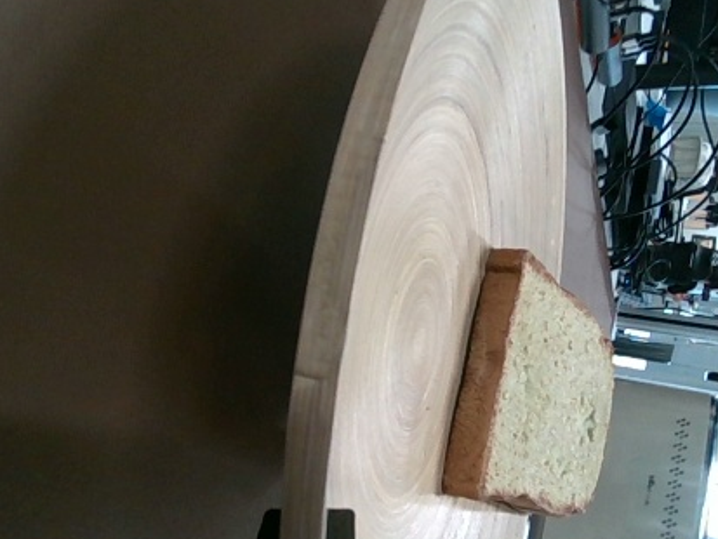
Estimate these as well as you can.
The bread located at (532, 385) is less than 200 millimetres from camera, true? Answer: No.
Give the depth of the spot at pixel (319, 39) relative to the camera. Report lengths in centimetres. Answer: 23.8 centimetres.
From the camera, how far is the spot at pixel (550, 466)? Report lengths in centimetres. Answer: 31.6 centimetres.
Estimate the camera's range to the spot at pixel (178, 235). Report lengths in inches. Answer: 7.2 inches.
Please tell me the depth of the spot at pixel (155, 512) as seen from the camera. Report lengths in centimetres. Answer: 18.3 centimetres.
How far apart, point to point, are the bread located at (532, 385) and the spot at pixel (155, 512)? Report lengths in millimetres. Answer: 180 millimetres.
